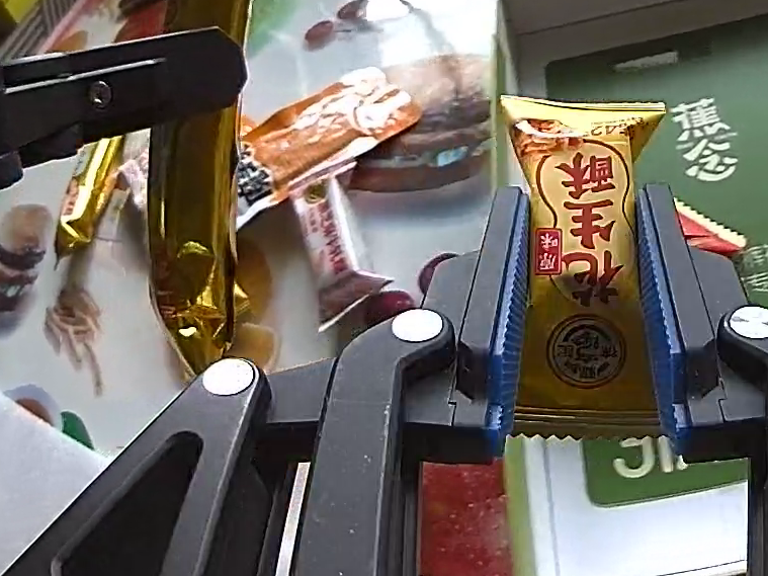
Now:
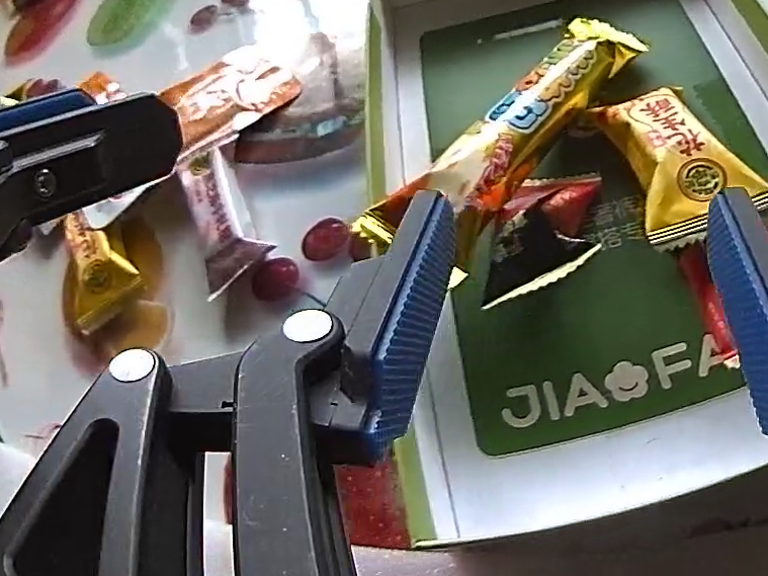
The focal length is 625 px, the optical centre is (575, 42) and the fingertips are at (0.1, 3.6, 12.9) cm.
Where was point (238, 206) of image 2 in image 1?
[354, 238]
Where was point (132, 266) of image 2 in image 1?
[240, 290]
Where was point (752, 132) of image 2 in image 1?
out of view
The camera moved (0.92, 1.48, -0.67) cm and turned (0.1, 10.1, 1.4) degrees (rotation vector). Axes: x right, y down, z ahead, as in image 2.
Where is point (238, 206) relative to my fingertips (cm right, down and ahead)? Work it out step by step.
Match in image 1: (354, 238)
Lens distortion: too large to triangulate
Depth by eye ≈ 21.2 cm
Right of the camera ≈ -13.1 cm
Down from the camera ≈ 6.4 cm
From the fingertips = (right, down, depth) - fingertips = (-13.1, 6.4, 21.2) - (0.1, 3.6, 12.9) = (-13.2, 2.8, 8.3) cm
Between the fingers? no
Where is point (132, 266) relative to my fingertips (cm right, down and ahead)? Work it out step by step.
Match in image 1: (240, 290)
Lens distortion: too large to triangulate
Depth by eye ≈ 19.6 cm
Right of the camera ≈ -18.2 cm
Down from the camera ≈ 9.2 cm
From the fingertips = (right, down, depth) - fingertips = (-18.2, 9.2, 19.6) - (0.1, 3.6, 12.9) = (-18.3, 5.6, 6.7) cm
Between the fingers? no
